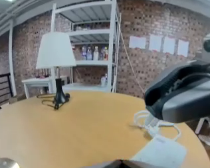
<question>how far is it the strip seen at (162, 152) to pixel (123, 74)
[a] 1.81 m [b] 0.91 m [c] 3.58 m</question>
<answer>a</answer>
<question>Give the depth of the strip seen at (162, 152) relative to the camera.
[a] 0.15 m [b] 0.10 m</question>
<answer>a</answer>
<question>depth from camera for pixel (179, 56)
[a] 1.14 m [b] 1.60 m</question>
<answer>b</answer>
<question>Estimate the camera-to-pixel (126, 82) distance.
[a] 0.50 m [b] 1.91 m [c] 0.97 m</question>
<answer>b</answer>
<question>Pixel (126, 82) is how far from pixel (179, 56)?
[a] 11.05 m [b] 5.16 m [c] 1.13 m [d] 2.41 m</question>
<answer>c</answer>
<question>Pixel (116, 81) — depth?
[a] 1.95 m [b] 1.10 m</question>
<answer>a</answer>
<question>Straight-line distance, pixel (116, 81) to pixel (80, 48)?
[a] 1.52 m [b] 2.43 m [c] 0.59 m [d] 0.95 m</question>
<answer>d</answer>
